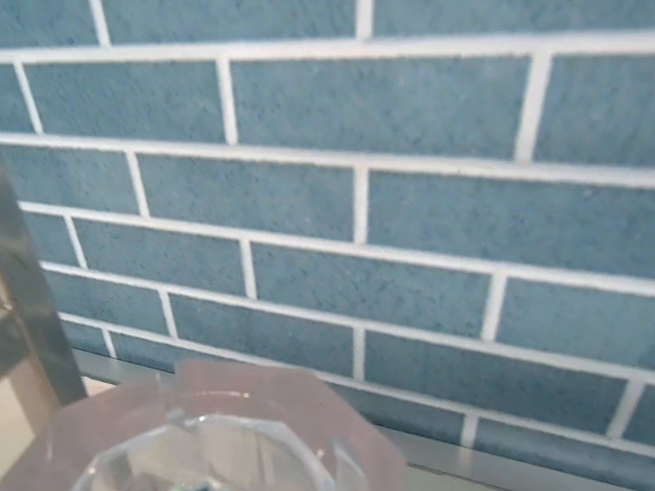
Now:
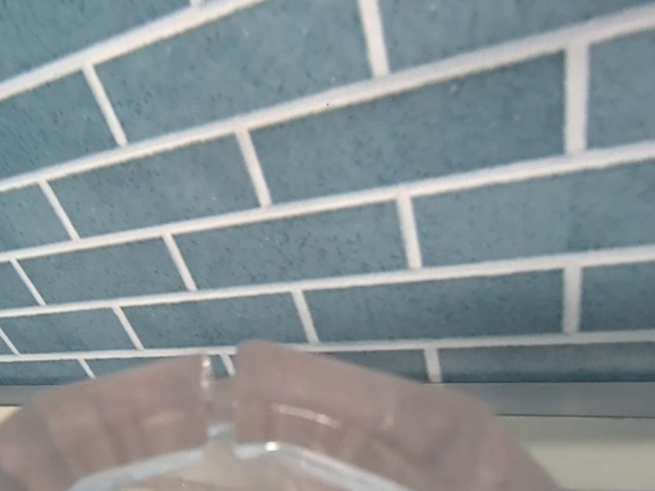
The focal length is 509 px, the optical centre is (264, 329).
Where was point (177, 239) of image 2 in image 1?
[253, 247]
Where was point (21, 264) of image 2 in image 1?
[74, 223]
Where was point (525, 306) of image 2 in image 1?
[579, 403]
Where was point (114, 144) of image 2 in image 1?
[221, 140]
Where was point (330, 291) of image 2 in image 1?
[393, 338]
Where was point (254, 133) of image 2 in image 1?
[373, 173]
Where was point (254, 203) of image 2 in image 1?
[347, 237]
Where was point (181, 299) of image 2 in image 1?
[236, 303]
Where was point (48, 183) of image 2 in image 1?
[136, 155]
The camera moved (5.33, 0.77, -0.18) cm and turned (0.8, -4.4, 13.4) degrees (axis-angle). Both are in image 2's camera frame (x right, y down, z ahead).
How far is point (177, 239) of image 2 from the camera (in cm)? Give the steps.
In image 1: (253, 247)
Lens distortion: small
Corrected for the turn = (253, 247) rotated by (-0.8, 4.4, -13.4) degrees = (274, 254)
Shift in x = 274 - 177 = 97 px
Pixels from centre = 274 - 264 = 10 px
Depth = (focal length · move right - pixels from centre · move ahead) / shift = (509 · 5.33 - 10 · (-0.18)) / 97 = (2712.97 - (-1.8)) / 97 = 2714.77 / 97 = 28.0 cm
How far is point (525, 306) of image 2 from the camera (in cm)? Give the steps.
In image 1: (579, 403)
Lens distortion: small
Corrected for the turn = (579, 403) rotated by (-0.8, 4.4, -13.4) degrees = (646, 330)
Shift in x = 646 - 525 = 121 px
Pixels from centre = 646 - 264 = 382 px
Depth = (focal length · move right - pixels from centre · move ahead) / shift = (509 · 5.33 - 382 · (-0.18)) / 121 = (2712.97 - (-68.76)) / 121 = 2781.73 / 121 = 23.0 cm
